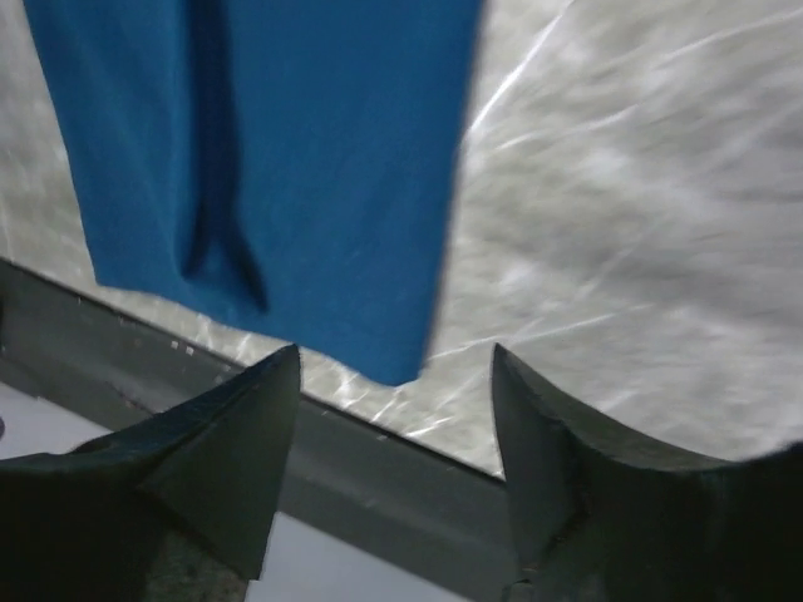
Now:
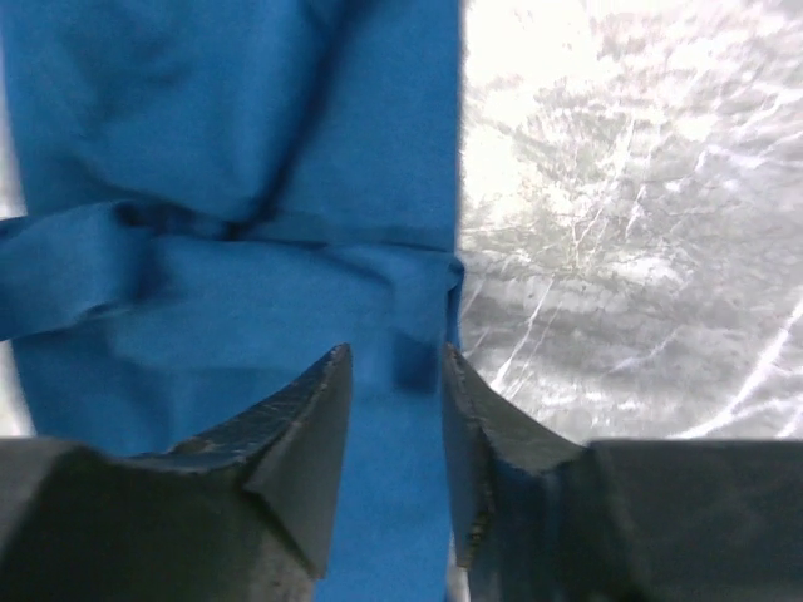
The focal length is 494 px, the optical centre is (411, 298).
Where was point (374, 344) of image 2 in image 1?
moved
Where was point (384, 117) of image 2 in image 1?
out of view
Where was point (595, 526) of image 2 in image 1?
on the gripper
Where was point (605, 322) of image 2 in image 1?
out of view
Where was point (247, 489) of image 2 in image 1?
on the gripper
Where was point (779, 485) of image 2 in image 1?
on the gripper
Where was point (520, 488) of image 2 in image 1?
on the gripper
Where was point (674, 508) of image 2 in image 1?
on the gripper
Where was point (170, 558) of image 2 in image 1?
on the gripper
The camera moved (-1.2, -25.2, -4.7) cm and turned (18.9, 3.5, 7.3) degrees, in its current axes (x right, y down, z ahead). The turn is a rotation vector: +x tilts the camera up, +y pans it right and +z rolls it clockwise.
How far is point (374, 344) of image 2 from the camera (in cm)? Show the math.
In image 1: it moved, so can't triangulate
Depth by eye: about 16.9 cm
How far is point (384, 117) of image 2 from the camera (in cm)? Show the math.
In image 1: out of view, so can't triangulate
Depth by eye: about 17.6 cm
